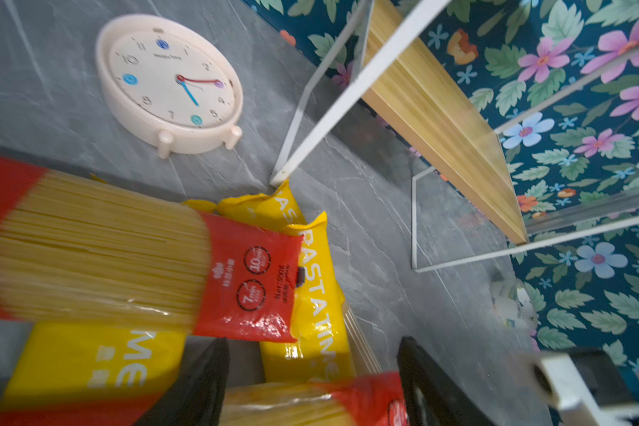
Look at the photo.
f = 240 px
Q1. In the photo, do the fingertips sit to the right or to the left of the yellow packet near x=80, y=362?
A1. right

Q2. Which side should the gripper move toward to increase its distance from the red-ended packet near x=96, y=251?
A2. right

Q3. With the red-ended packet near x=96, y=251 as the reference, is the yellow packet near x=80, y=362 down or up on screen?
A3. down

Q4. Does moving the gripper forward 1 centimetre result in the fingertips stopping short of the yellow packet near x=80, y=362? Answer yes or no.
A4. Yes.

